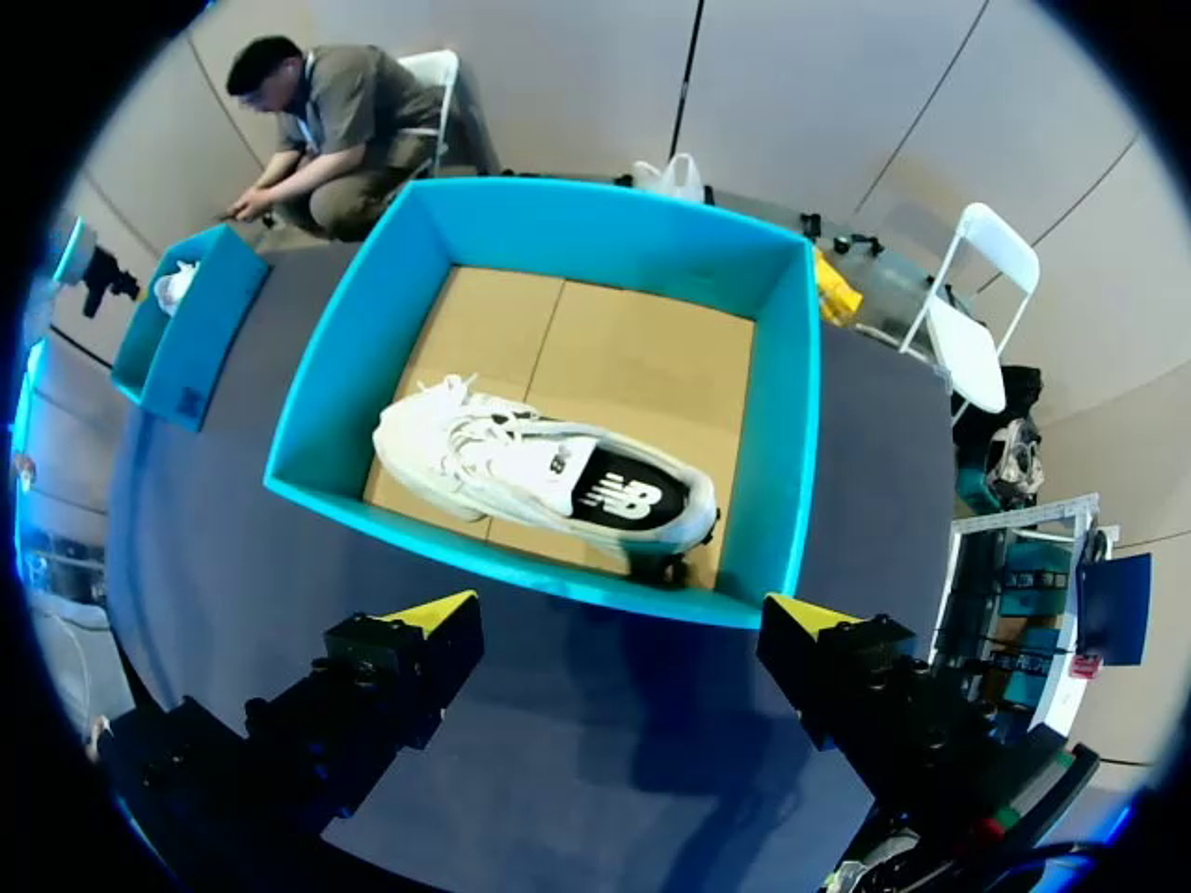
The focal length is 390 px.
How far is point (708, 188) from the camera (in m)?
1.290
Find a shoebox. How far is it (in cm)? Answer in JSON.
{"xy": [652, 265], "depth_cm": 34.7}
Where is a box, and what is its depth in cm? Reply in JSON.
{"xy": [615, 237], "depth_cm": 31.9}
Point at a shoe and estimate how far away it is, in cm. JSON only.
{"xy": [477, 454], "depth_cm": 25.9}
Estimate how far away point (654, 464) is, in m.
0.274
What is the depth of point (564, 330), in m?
0.381
